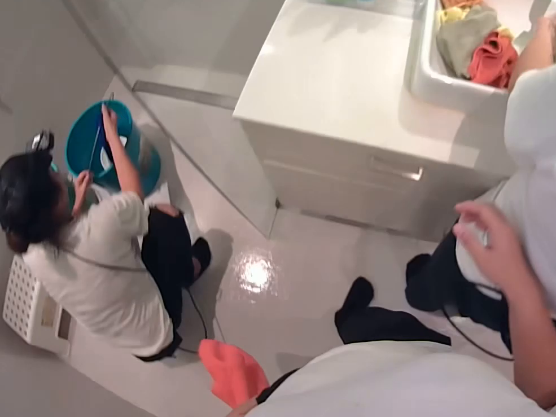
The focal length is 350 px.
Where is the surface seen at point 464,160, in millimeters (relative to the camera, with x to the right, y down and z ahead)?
(322, -79, 536)

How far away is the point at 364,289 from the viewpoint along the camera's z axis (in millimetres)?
1234

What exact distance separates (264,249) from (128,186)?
56.9 centimetres

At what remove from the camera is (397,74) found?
0.59 metres

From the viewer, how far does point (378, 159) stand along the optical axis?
604 mm

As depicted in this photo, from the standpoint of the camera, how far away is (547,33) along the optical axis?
0.44m

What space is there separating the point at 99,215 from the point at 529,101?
3.049ft

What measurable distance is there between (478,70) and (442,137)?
0.499ft

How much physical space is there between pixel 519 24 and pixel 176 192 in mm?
1444

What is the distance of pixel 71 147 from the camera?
1260 millimetres

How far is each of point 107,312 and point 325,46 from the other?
0.91 metres

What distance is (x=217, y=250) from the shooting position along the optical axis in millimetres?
1406

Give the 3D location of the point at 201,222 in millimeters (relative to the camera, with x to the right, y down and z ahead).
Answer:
(-327, 65, 1459)

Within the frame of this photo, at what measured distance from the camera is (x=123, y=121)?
3.943 feet

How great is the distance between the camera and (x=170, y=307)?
1.11 metres

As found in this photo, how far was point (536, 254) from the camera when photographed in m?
0.32

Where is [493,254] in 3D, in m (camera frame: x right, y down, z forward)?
(0.248, 0.062, 0.348)
